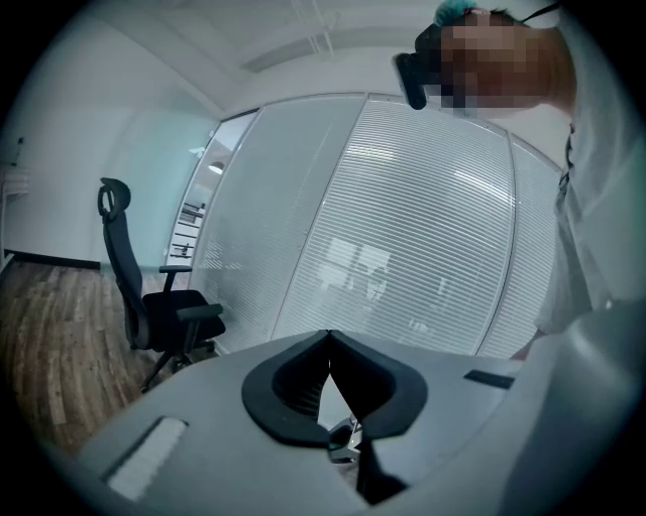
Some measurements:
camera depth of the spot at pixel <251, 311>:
972 millimeters
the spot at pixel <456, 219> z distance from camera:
622 millimeters
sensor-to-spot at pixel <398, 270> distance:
699 millimeters
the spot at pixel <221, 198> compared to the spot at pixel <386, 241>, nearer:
the spot at pixel <386, 241>
